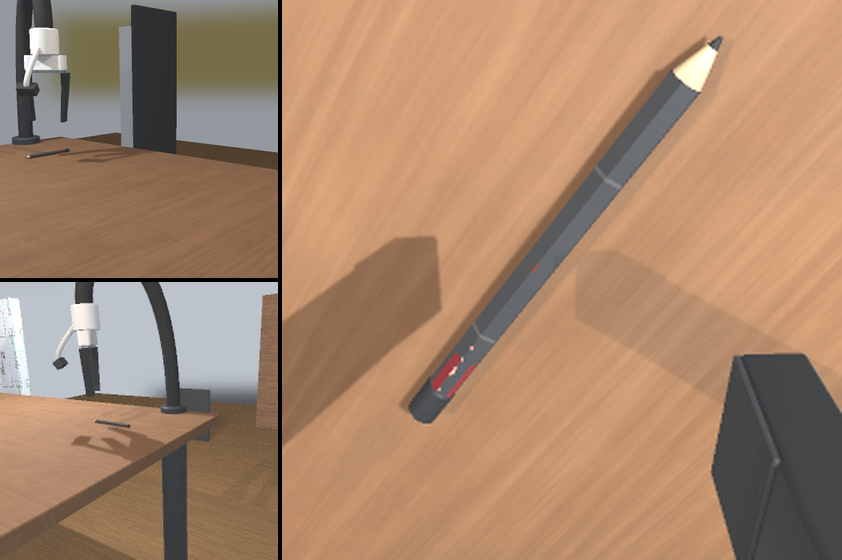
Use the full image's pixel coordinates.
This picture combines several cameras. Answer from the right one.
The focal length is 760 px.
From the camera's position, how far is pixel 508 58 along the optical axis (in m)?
0.175

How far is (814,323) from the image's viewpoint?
232 mm

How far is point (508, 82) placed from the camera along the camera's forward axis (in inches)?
7.04

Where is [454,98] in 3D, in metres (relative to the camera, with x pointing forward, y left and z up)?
(0.180, 0.026, 0.043)

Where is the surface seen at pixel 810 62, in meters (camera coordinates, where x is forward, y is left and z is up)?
(0.183, -0.058, 0.051)

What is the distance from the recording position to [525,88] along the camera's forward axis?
0.591ft

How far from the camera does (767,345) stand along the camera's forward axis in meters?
0.236

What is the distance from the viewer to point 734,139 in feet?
0.634

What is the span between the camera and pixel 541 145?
0.189 metres

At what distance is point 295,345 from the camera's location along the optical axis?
8.72 inches

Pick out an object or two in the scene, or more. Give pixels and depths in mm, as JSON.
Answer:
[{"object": "pencil", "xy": [568, 229], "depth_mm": 194}]
